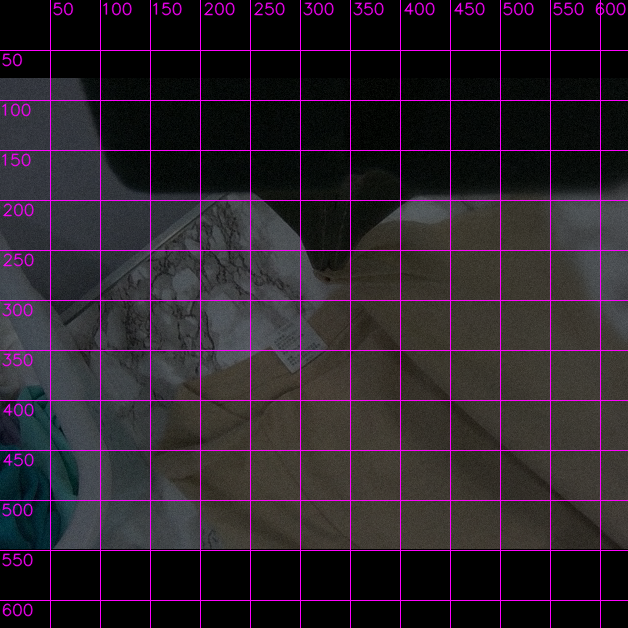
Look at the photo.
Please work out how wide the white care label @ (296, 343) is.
3 centimeters.
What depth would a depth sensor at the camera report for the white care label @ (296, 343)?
26 centimeters.
